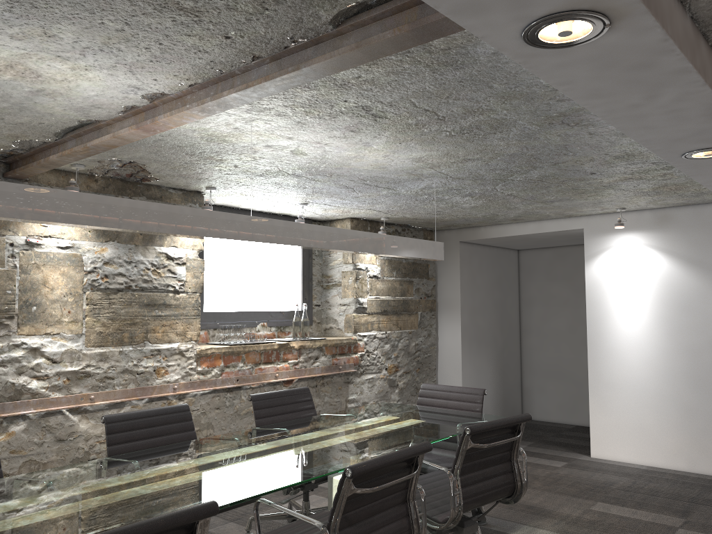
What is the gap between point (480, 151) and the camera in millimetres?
3239

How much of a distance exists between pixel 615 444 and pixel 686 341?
3.55 feet

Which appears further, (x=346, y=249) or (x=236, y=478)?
(x=346, y=249)

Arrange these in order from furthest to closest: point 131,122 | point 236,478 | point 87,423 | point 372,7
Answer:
point 87,423 > point 131,122 > point 236,478 > point 372,7

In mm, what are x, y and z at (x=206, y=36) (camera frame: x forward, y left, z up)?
(1839, 447, 688)

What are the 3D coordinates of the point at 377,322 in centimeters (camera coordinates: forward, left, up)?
(576, -20, -52)

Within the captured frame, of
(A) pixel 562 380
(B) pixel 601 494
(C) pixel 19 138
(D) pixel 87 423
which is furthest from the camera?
(A) pixel 562 380

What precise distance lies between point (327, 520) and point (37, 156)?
229 centimetres

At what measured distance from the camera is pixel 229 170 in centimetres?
365

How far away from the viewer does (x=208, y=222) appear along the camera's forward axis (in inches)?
98.6

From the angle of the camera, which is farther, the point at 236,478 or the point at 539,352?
the point at 539,352

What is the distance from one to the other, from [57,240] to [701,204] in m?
4.73

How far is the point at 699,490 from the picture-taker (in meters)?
4.45

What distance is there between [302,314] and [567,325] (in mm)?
3425

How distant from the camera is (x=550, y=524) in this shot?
3.78 meters

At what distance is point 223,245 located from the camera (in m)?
4.93

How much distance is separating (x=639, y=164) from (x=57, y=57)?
3029 mm

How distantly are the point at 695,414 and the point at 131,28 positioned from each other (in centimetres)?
497

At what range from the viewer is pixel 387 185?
4.13 m

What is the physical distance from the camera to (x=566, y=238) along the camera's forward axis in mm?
6312

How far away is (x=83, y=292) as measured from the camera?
365 cm

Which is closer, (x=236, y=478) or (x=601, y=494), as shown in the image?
(x=236, y=478)

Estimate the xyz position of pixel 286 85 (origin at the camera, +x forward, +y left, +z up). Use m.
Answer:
(2.00, 0.23, 0.59)
